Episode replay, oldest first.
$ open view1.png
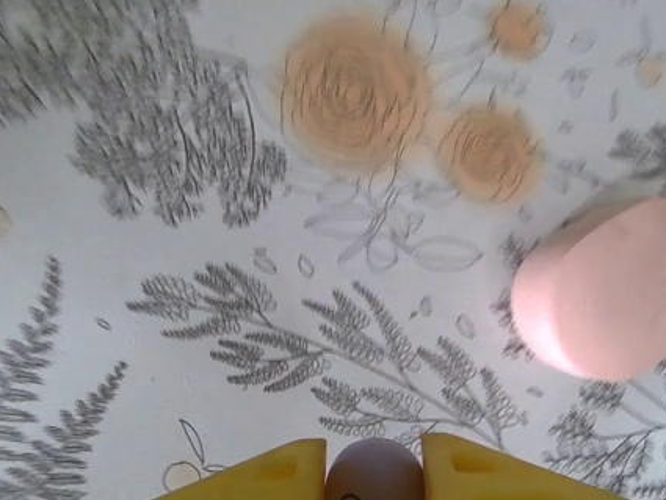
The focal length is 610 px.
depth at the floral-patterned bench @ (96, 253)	143 mm
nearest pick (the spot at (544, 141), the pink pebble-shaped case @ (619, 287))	The pink pebble-shaped case @ (619, 287)
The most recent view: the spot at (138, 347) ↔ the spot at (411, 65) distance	101 mm
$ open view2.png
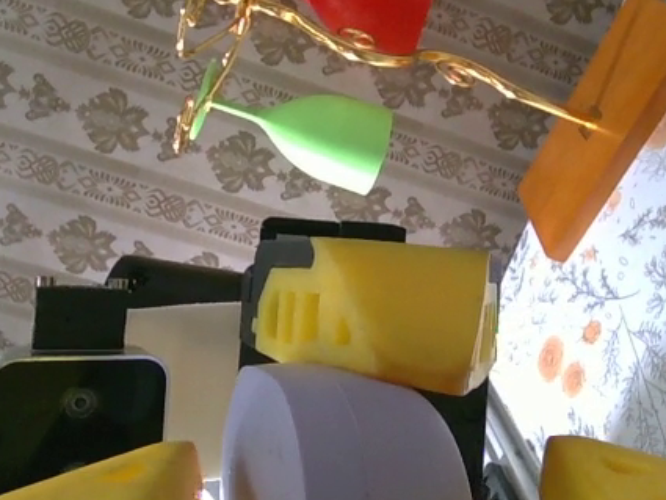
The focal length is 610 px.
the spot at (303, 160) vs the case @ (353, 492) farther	The spot at (303, 160)
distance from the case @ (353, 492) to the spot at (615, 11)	689 mm
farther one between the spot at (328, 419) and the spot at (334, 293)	The spot at (334, 293)
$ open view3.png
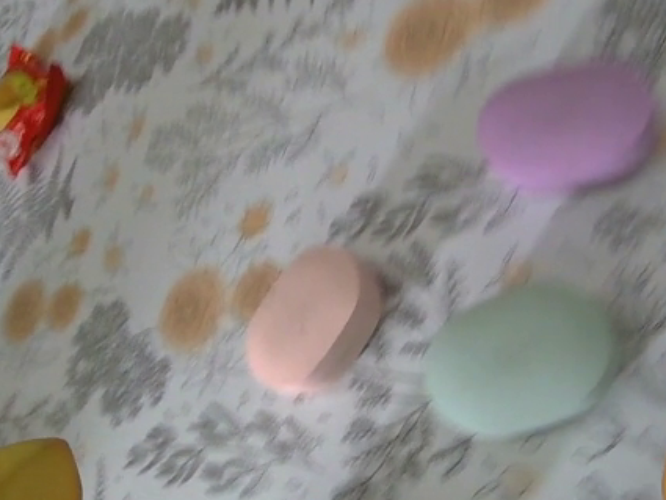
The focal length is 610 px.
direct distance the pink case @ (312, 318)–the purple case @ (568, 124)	112 mm
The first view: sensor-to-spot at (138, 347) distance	146 mm
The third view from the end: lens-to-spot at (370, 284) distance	161 mm
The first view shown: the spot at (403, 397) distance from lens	163 mm
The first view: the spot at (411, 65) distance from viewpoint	165 mm
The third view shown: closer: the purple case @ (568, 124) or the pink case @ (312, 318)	The purple case
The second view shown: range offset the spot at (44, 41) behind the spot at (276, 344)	481 mm
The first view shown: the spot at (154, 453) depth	146 mm
